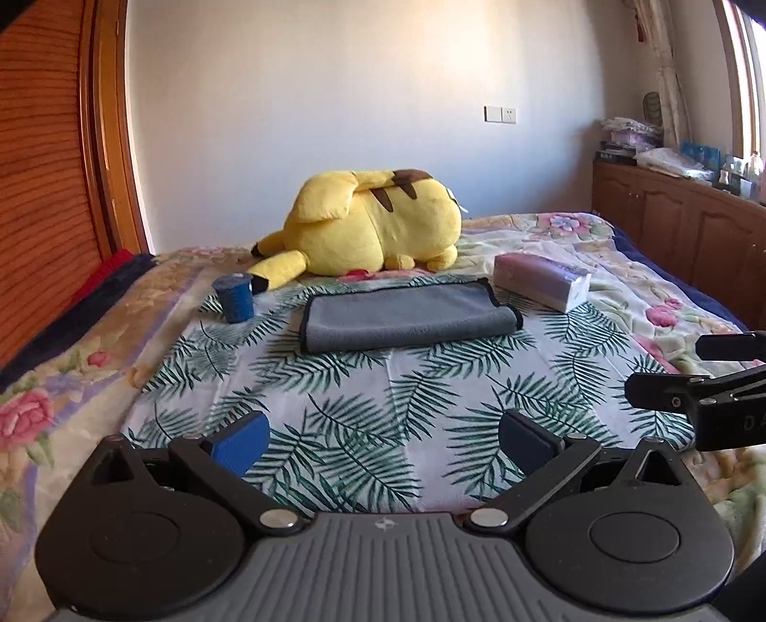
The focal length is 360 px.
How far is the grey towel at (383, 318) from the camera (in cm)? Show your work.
Actual size: about 29.0 cm
Opposite edges: (300, 326), (510, 306)
Apparent size = sqrt((510 - 300)^2 + (326 - 306)^2) = 211 px
Depth = focal length * actual size / apparent size = 360 * 29.0 / 211 = 49.5 cm
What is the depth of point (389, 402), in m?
0.37
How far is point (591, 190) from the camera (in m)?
1.70
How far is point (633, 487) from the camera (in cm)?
6.1
